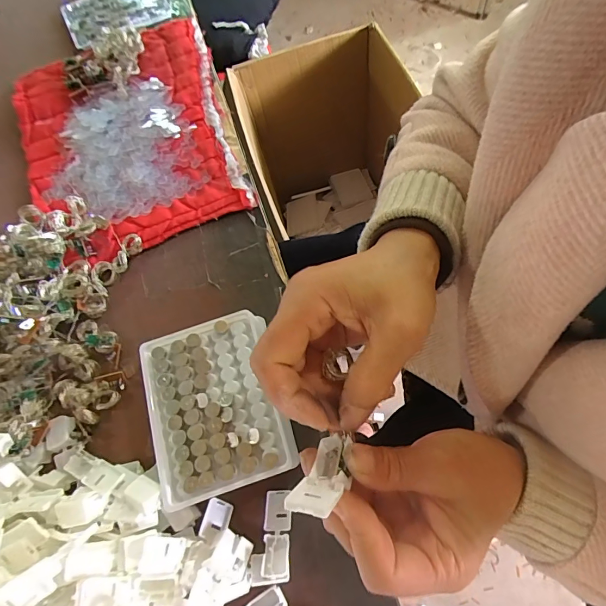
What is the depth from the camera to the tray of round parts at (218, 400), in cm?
31.7
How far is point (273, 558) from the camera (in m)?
0.276
